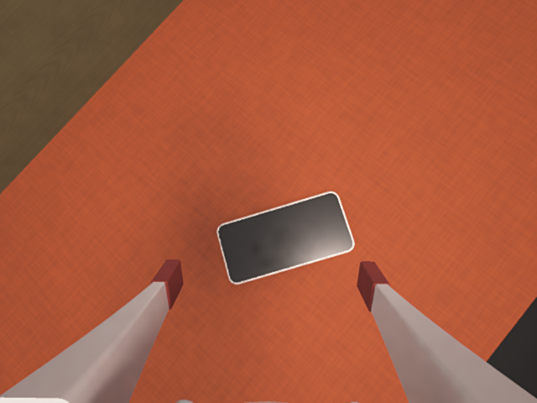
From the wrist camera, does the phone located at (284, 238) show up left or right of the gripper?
right
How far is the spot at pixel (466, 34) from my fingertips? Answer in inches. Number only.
15
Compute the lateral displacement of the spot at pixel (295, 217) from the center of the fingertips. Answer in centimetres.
right by 3
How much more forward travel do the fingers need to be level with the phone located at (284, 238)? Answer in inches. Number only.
6
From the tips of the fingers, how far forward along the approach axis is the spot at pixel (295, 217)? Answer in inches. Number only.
6
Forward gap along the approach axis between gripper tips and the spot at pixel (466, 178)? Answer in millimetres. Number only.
177
